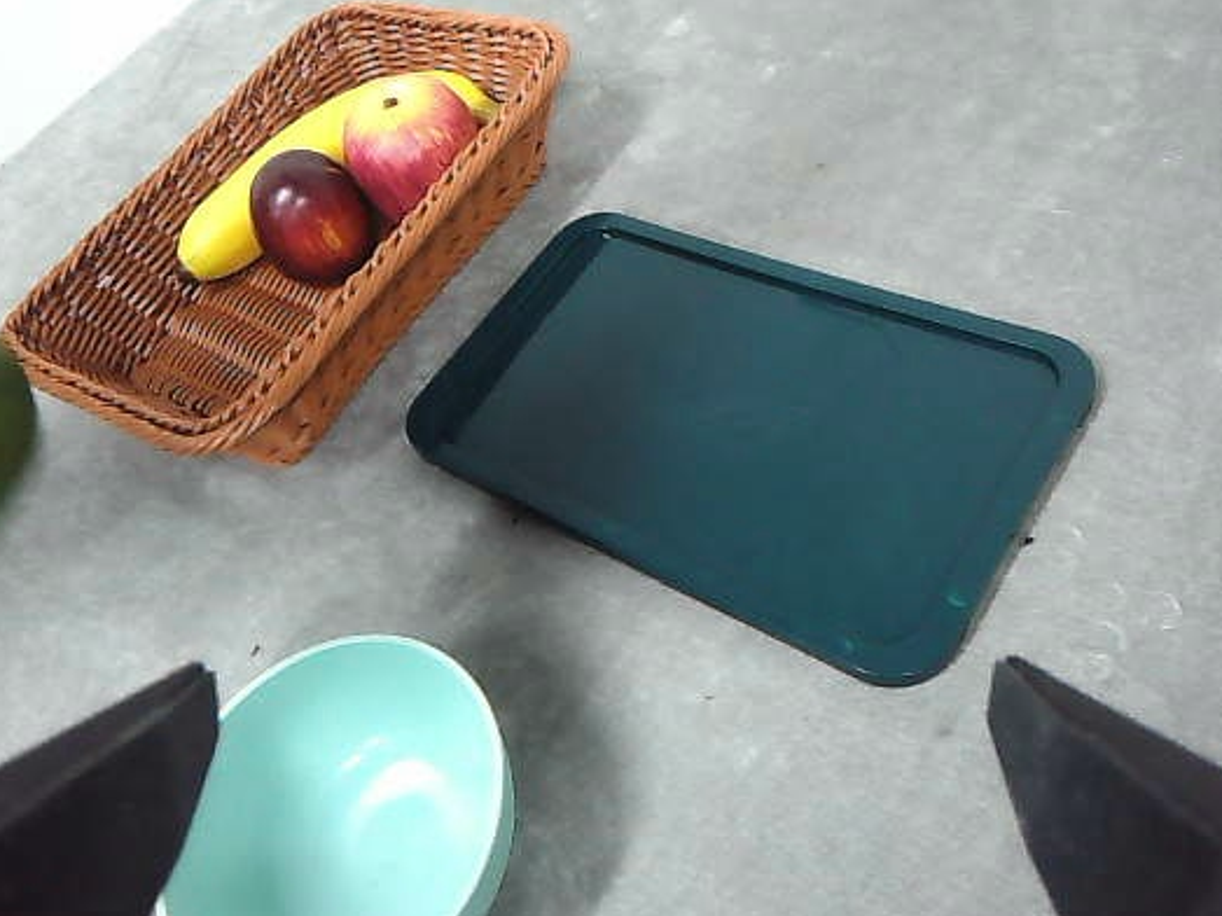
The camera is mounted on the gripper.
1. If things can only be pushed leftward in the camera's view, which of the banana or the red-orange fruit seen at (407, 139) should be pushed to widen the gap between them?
the banana
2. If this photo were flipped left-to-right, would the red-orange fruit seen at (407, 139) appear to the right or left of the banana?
left
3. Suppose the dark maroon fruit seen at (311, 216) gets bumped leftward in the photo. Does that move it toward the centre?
no
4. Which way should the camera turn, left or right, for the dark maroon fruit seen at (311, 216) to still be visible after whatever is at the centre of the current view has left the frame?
left
